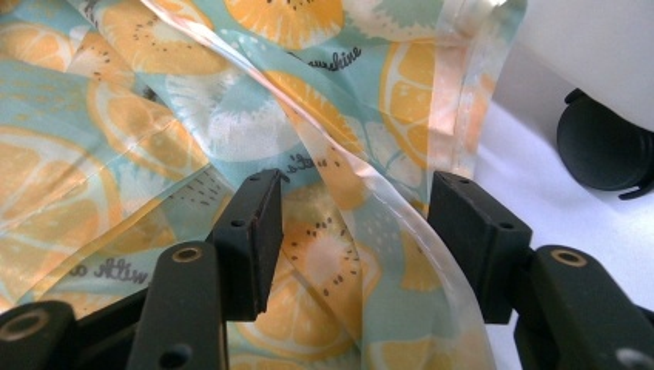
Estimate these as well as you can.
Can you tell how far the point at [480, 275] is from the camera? 6.8 cm.
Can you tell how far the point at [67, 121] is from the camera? 9.9 cm.
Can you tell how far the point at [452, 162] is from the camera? 9.7 cm.
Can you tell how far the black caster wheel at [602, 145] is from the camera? 9.8 cm.
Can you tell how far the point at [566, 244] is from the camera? 10.7 cm.
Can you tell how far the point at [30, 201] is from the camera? 9.1 cm.
